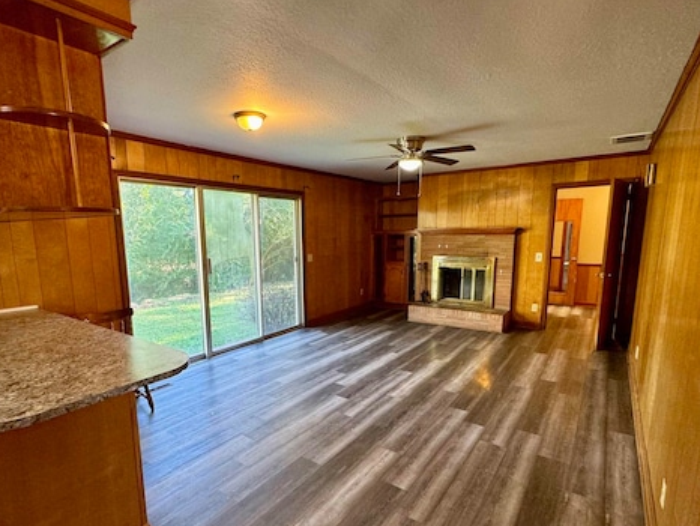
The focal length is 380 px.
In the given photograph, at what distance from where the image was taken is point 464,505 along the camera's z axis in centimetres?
205

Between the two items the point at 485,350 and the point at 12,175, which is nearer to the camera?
the point at 12,175

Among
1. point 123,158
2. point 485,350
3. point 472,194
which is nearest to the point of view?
point 123,158

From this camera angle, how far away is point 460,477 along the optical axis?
2304 millimetres

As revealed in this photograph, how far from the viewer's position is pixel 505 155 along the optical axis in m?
5.20

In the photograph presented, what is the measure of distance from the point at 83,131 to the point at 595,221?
8.41 meters

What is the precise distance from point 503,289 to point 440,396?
299 centimetres

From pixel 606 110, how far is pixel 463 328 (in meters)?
3.39

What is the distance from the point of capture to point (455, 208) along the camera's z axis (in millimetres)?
6374

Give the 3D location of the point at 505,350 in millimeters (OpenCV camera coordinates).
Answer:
(1878, 1108, 4829)

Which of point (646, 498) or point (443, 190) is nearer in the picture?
point (646, 498)

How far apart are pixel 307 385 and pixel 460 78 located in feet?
9.17

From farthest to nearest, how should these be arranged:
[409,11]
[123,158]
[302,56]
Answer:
[123,158] > [302,56] > [409,11]

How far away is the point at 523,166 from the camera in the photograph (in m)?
5.83

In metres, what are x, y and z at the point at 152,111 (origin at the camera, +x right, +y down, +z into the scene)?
(-1.58, -1.18, 3.04)

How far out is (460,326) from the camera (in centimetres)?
598

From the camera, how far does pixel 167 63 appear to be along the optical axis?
7.36ft

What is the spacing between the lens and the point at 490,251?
19.8 ft

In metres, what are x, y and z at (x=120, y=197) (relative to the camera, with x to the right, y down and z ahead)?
(-2.22, -0.61, 3.58)

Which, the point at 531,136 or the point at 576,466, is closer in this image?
the point at 576,466

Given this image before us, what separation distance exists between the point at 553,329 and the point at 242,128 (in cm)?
510

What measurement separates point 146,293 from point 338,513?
3004 mm

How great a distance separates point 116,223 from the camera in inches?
134
